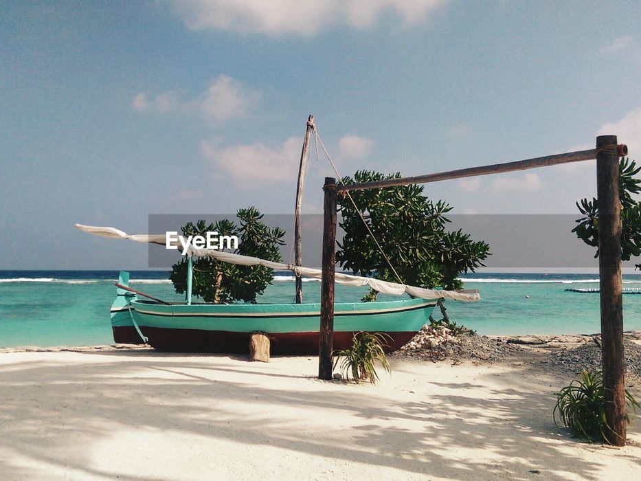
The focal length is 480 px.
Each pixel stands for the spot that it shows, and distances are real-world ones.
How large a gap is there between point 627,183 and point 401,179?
115 inches

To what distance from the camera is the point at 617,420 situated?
4795mm

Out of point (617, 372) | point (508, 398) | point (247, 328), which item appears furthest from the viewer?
point (247, 328)

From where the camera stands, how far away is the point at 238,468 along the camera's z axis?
3.74 meters

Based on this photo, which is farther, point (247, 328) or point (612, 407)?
point (247, 328)

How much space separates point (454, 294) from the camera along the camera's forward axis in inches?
353

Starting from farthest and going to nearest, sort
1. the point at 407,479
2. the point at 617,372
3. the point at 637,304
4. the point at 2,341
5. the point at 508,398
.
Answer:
1. the point at 637,304
2. the point at 2,341
3. the point at 508,398
4. the point at 617,372
5. the point at 407,479

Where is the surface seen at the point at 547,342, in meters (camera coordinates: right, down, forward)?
(5.56, 2.51, 12.40)

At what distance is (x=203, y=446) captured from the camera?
4.13m

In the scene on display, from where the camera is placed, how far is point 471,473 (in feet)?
12.9

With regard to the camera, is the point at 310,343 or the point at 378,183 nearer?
the point at 378,183

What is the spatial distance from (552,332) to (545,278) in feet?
218

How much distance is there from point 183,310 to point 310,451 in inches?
242

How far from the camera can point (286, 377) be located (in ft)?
23.9

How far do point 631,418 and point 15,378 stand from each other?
767 centimetres

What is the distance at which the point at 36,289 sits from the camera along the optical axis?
40233mm

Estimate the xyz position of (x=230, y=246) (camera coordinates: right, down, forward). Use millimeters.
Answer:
(-2276, 150, 11991)

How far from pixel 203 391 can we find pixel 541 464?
12.5 feet

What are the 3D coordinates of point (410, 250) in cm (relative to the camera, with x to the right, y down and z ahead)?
(201, 23, 1114)

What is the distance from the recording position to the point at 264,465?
3.83 metres

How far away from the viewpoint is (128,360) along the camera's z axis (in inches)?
337

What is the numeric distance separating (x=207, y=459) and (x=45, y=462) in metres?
1.25

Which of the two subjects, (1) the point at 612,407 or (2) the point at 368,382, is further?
(2) the point at 368,382
